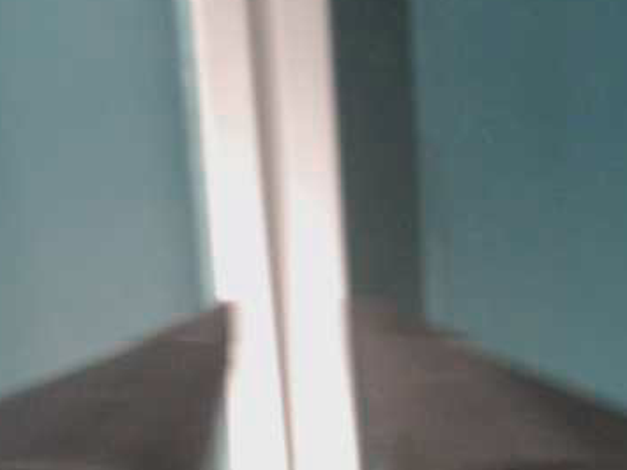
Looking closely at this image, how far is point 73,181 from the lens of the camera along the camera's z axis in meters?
0.317

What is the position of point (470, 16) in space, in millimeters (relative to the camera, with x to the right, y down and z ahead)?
(41, -57, 303)

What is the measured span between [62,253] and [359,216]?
0.276 ft

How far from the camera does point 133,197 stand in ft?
1.043

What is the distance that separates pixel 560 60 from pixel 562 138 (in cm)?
2.0

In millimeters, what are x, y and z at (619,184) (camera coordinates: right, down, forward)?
(82, -13, 311)

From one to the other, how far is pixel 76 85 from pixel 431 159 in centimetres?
9.8

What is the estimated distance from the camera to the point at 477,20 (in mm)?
303

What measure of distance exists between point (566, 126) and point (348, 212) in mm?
62

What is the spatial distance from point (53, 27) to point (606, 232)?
15.9 cm

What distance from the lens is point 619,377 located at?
322 mm

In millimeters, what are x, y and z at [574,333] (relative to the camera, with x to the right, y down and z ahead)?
(72, 27, 320)

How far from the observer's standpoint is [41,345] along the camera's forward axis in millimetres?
327

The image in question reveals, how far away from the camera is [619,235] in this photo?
0.313 m

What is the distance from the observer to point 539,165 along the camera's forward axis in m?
0.311

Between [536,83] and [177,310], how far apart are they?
0.117m

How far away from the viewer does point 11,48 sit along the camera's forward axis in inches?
12.17

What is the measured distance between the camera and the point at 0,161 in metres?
0.316
